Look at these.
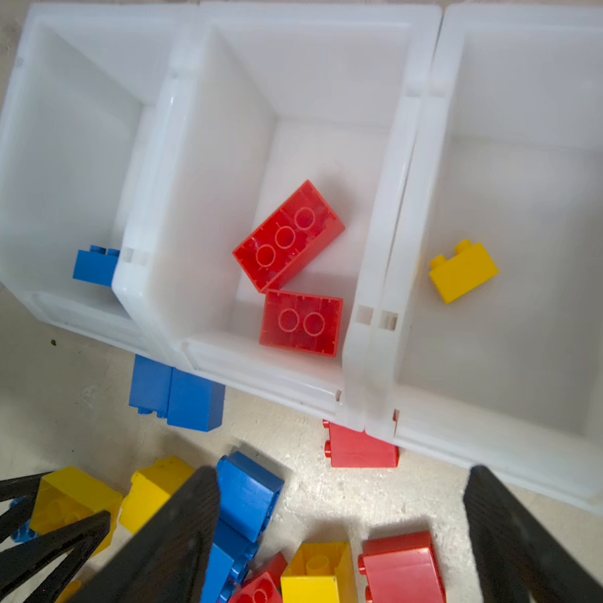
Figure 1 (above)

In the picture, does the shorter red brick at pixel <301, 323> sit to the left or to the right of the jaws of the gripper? Left
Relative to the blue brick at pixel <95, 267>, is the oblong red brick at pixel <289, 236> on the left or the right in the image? Right
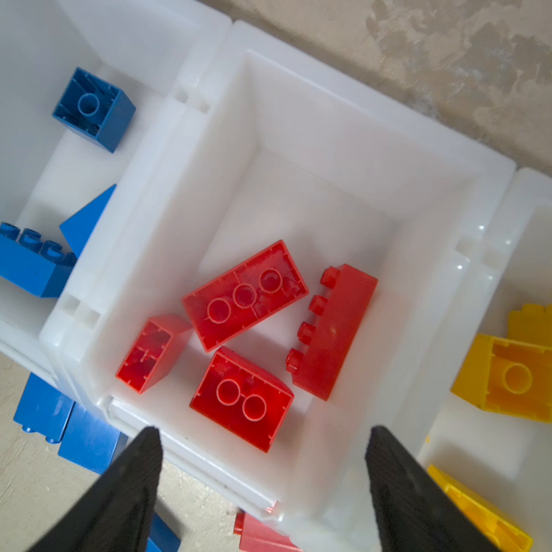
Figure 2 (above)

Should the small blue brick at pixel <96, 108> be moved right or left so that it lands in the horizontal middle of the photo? Right
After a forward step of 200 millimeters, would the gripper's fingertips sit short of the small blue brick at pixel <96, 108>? No
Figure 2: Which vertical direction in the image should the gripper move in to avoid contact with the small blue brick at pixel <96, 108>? Down
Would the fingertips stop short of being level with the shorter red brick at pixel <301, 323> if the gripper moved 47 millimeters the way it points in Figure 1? Yes
